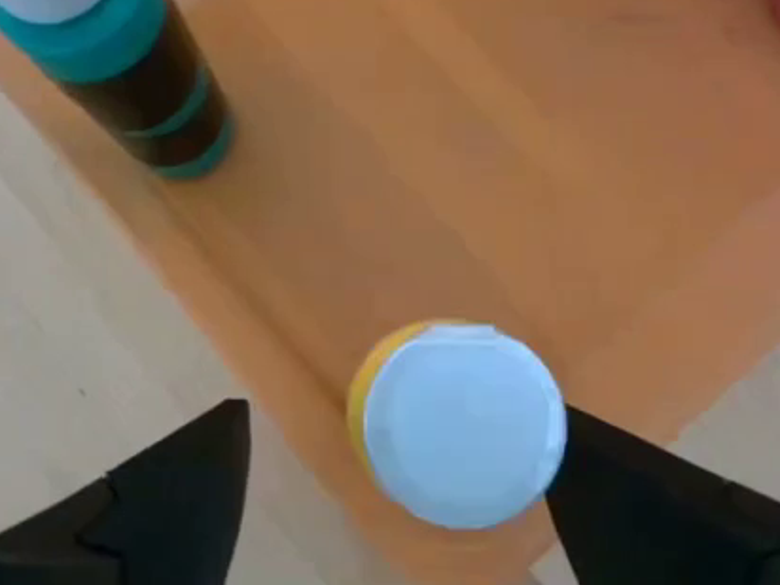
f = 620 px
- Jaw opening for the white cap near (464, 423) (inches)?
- It's about 1.0 in across.
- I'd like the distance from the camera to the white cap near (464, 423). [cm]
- The depth is 7.9 cm.
